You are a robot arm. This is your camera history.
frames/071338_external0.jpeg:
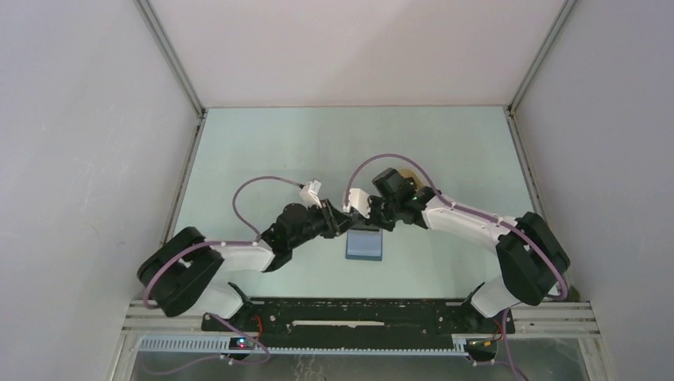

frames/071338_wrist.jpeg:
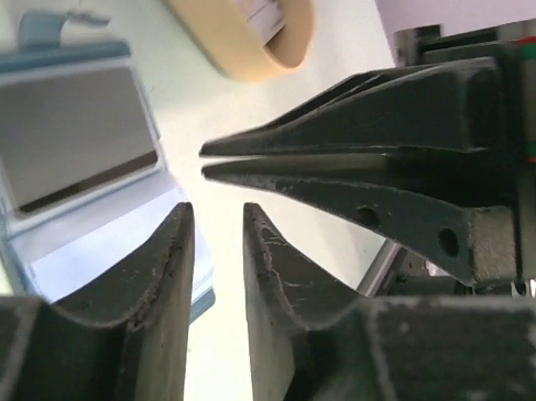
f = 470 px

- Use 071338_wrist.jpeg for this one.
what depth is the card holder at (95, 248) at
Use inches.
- ~8.4 inches
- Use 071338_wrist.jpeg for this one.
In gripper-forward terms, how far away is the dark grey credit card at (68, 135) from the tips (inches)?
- ~2.5 inches
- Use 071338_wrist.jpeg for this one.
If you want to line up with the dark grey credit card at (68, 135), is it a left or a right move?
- left
